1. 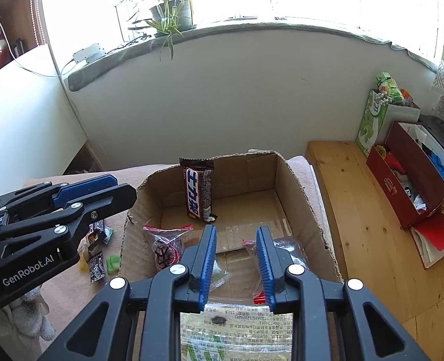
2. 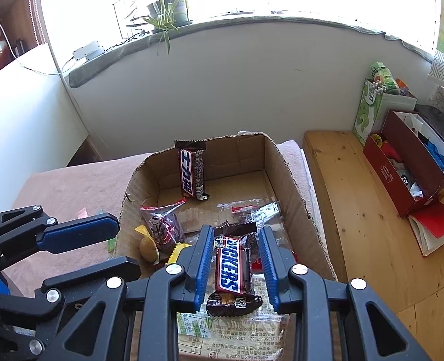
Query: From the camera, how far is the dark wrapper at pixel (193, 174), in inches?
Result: Approximately 9 inches.
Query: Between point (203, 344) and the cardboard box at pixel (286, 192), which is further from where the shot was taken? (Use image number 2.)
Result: The cardboard box at pixel (286, 192) is the more distant one.
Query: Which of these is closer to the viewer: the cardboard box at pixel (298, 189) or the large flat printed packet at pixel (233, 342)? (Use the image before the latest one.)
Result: The closer one is the large flat printed packet.
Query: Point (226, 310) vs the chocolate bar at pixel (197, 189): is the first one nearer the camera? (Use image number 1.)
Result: Yes
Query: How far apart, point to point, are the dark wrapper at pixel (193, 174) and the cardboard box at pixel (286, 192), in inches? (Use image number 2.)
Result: Roughly 4 inches.
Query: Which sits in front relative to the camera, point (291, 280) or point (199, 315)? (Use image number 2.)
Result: Point (291, 280) is closer.
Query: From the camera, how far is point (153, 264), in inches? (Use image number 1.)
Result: 8 inches or so.
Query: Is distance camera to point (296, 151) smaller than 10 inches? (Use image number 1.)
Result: No
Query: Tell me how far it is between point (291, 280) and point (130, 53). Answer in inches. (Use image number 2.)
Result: Best guess: 29 inches.
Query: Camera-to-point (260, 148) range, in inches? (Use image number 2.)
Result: 10 inches.
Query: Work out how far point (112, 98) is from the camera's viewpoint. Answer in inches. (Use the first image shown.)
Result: The depth is 24 inches.
